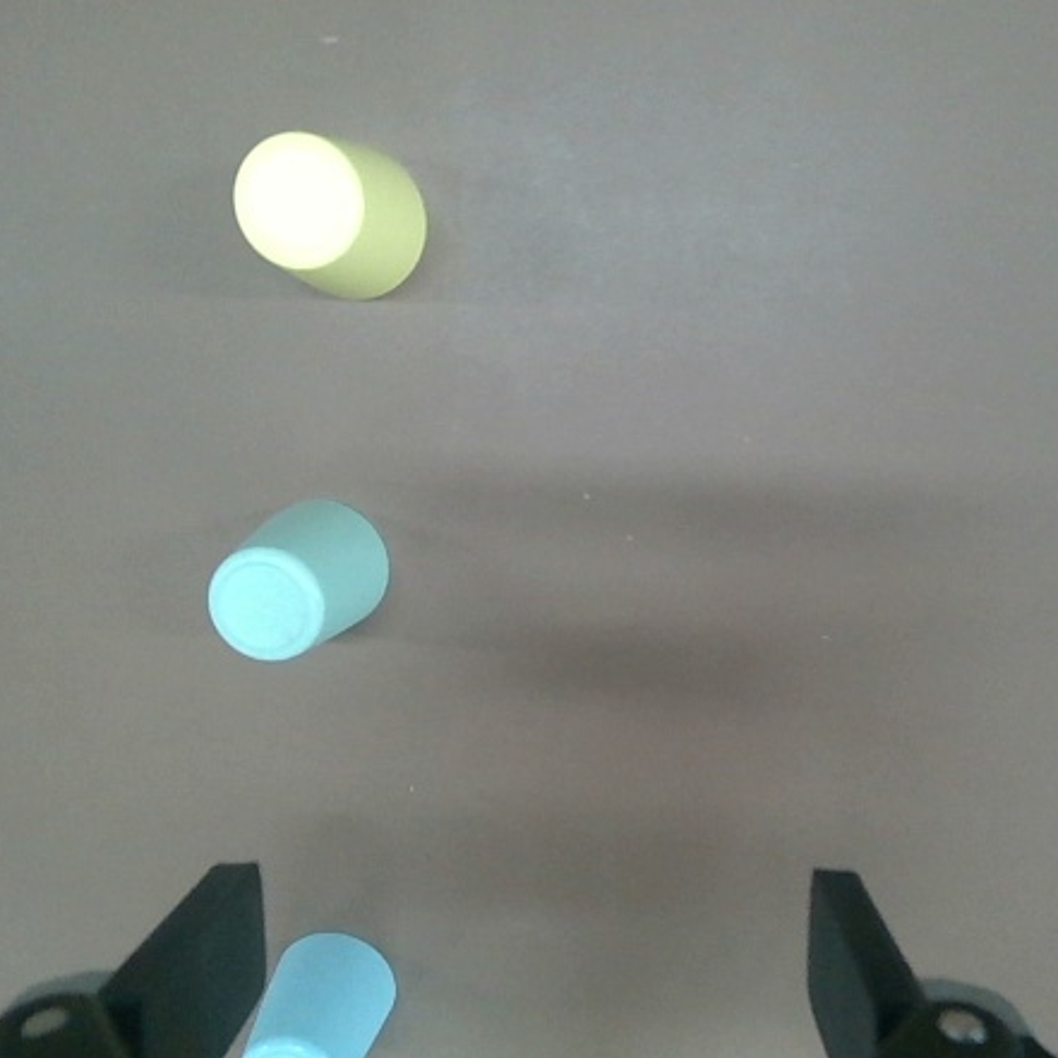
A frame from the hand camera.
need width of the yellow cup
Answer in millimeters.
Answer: About 62 mm
